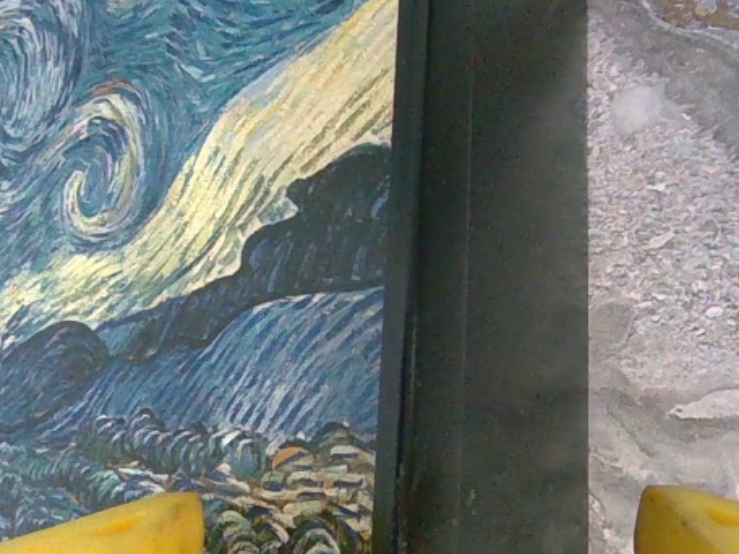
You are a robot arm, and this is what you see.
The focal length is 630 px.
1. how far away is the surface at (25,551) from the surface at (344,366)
0.042 m
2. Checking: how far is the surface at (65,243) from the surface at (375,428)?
0.083 m
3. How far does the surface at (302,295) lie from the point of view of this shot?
0.088 m
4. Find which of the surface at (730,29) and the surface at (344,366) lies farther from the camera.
The surface at (730,29)
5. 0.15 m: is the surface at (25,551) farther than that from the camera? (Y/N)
N
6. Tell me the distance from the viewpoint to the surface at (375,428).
0.077 m
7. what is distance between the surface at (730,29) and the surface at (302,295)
0.124 m
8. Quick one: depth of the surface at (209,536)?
0.092 m
